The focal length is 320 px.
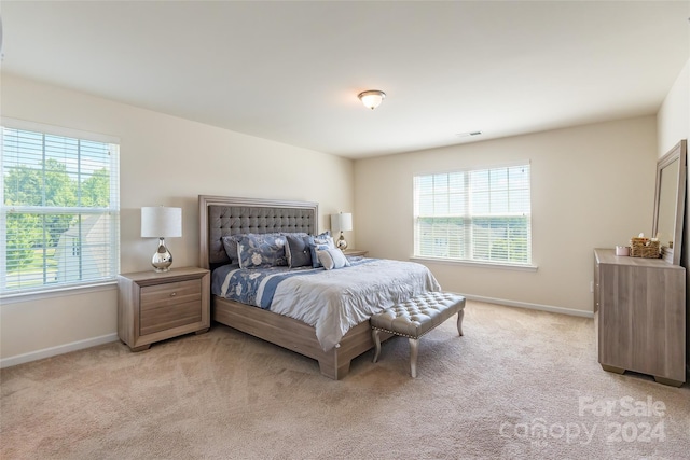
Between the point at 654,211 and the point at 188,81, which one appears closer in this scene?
the point at 188,81

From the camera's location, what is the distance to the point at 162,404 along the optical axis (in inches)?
87.0

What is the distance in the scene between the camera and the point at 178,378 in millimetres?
2566

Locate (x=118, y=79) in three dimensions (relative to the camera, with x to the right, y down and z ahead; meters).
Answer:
(-1.97, -1.31, 2.76)

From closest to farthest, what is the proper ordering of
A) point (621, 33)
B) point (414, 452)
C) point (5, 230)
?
1. point (414, 452)
2. point (621, 33)
3. point (5, 230)

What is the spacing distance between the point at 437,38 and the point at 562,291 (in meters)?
3.70

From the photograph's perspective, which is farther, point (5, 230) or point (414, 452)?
point (5, 230)

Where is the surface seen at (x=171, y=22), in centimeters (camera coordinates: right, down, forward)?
(-107, -129, 198)

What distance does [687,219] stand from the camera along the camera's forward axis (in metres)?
2.54

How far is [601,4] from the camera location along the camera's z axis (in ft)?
5.98

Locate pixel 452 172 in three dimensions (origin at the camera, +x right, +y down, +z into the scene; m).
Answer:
(1.71, -0.91, 5.07)

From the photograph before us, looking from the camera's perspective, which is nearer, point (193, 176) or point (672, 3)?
point (672, 3)

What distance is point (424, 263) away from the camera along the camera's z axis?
5.41m

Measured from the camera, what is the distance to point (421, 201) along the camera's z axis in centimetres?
546

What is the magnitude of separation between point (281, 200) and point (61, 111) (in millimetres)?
2571

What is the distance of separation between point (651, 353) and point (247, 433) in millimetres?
2994

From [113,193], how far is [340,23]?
287cm

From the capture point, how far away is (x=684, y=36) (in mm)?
2123

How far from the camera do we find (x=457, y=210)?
505 cm

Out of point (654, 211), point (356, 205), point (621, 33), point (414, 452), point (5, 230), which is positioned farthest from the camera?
point (356, 205)

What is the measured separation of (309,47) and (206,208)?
242 cm

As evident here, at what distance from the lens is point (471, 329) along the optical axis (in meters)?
3.64

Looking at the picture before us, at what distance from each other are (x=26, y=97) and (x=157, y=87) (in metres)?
1.10
